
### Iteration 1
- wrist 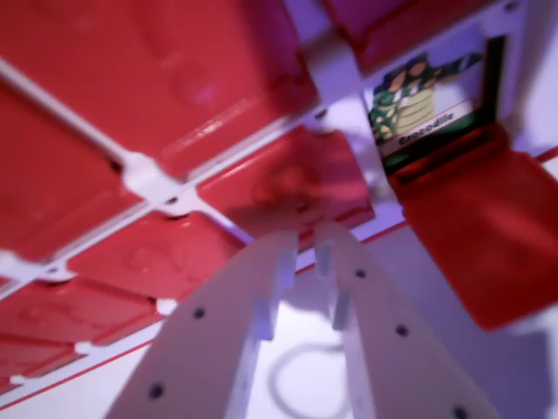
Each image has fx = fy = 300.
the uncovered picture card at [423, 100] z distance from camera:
2.4 inches
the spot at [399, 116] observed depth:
2.5 inches
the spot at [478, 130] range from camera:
2.6 inches
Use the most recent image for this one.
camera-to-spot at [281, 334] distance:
4.0 inches
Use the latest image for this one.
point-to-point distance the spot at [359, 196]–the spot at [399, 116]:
0.7 inches

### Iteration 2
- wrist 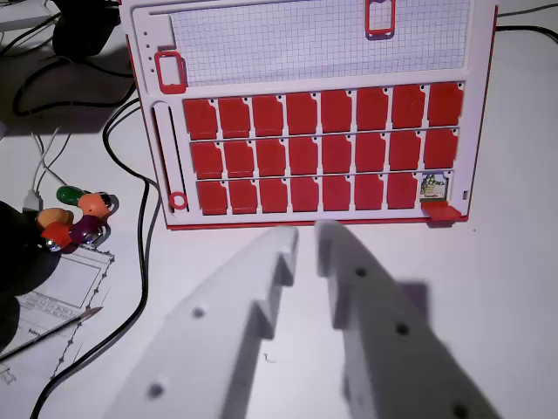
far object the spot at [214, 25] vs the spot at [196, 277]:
the spot at [196, 277]
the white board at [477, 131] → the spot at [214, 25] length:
9.6 inches
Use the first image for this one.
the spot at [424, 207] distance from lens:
2.6 inches
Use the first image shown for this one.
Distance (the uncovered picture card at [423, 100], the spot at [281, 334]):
3.2 inches
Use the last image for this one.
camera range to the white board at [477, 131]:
10.6 inches
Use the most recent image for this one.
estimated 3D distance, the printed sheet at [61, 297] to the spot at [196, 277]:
5.4 inches
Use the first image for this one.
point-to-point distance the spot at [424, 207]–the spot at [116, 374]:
4.7 inches
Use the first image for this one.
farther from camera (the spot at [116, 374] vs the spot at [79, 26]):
the spot at [116, 374]
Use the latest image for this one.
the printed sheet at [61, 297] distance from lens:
11.9 inches
